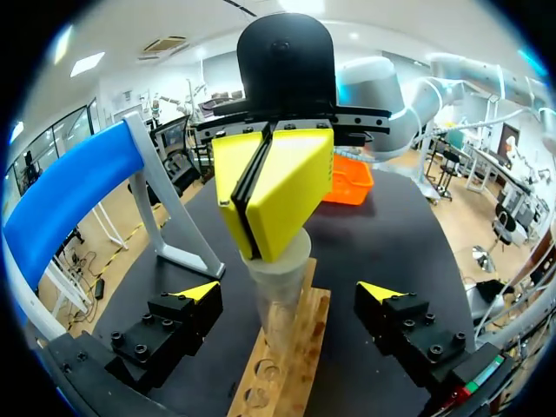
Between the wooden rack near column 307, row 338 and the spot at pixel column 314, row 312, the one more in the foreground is the wooden rack near column 307, row 338.
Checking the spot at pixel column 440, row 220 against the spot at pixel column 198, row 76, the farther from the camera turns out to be the spot at pixel column 198, row 76.
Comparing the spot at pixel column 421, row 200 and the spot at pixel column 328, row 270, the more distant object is the spot at pixel column 421, row 200.
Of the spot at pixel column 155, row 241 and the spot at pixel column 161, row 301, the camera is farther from the spot at pixel column 155, row 241.
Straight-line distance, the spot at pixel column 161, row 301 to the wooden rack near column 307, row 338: 195 millimetres.
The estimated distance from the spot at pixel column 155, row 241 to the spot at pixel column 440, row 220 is 2307 millimetres.
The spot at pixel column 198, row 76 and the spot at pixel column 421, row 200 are 6791 millimetres apart.
